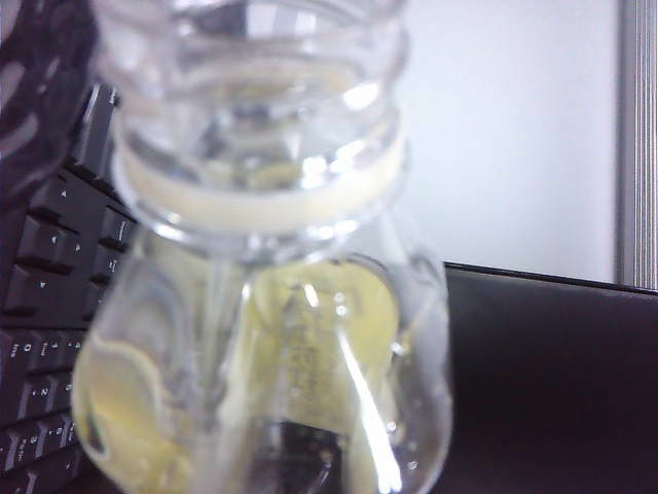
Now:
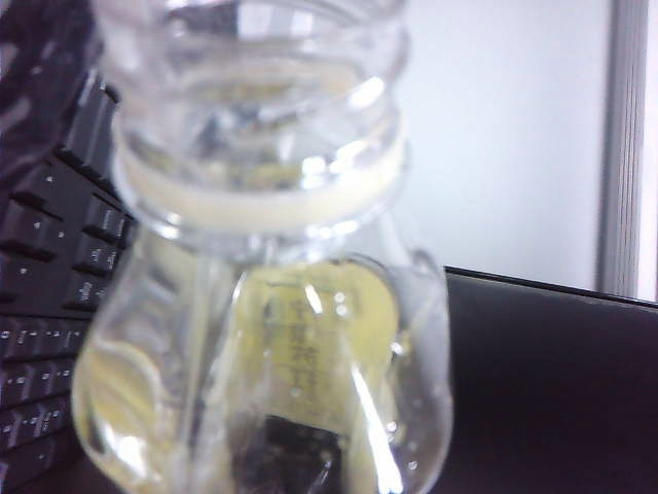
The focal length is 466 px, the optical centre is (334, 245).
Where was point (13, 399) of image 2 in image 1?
[38, 410]
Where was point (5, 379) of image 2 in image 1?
[29, 391]
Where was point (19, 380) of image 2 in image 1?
[42, 391]
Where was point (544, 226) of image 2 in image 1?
[559, 219]
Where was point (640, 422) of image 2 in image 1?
out of view
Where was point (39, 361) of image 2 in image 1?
[62, 373]
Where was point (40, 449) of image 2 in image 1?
[66, 458]
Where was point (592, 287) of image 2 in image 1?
[611, 280]
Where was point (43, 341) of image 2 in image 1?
[65, 352]
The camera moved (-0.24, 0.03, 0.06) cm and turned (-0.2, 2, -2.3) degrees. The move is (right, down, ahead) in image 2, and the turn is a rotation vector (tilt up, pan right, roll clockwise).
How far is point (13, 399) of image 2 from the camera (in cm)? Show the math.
Match in image 1: (38, 410)
Lens distortion: small
Without the rotation = (38, 410) rotated by (0.2, -2, 2.3) degrees = (8, 399)
Shift in x = 8 - 13 = -5 px, too small to triangulate
Estimated depth ≈ 19.1 cm
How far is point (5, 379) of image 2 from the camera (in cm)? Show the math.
Match in image 1: (29, 391)
Lens distortion: small
Without the rotation = (29, 391) rotated by (0.2, -2, 2.3) degrees = (0, 380)
Shift in x = 0 - 5 = -5 px, too small to triangulate
Estimated depth ≈ 18.3 cm
